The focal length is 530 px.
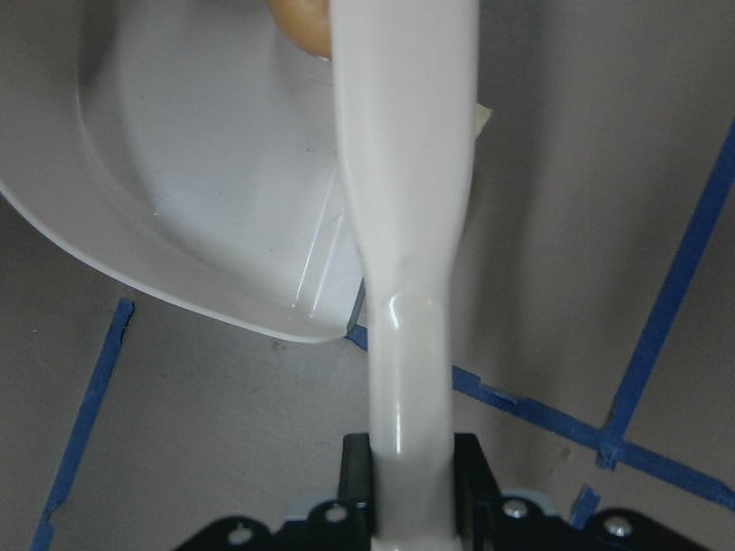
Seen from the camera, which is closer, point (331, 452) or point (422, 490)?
point (422, 490)

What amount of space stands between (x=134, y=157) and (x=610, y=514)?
0.256 m

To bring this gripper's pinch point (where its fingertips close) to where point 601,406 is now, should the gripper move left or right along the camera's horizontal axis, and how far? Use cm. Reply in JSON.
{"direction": "right", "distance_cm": 9.1}

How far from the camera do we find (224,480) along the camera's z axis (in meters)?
0.265

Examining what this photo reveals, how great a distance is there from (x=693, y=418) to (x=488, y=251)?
0.114 metres

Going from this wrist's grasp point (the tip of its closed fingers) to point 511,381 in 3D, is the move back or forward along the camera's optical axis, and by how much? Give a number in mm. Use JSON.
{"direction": "forward", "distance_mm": 84}

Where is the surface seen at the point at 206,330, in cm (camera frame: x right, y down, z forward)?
(-8.2, 2.7, 26.8)

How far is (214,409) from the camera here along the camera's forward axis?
0.267m

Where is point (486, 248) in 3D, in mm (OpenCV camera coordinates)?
(54, -13, 247)

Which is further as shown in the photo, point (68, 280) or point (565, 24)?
point (68, 280)

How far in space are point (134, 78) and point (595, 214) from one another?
232 millimetres

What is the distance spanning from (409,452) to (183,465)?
0.173 m

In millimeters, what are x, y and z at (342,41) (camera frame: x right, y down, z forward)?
(-7, -61, 139)

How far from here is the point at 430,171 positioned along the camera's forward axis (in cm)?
13.9

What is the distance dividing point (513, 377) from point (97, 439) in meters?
0.214

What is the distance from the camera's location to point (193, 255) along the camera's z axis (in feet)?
0.874

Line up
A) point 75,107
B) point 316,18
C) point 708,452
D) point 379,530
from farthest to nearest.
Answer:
point 75,107
point 708,452
point 316,18
point 379,530

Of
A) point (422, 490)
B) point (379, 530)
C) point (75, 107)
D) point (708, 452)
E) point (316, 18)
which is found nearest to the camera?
point (379, 530)

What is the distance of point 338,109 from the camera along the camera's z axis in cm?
14.3

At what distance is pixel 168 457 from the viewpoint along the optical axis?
27.0 centimetres

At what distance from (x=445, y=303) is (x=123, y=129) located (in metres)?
0.209

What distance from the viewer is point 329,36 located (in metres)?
0.185

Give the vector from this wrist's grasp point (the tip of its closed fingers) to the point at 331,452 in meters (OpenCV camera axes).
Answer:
(-0.030, 0.028, 0.097)

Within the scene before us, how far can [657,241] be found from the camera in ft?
0.772

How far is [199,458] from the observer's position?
26.8cm

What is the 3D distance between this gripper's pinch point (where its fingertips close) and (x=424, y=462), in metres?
0.023

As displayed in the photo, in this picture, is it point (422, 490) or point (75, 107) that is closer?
point (422, 490)
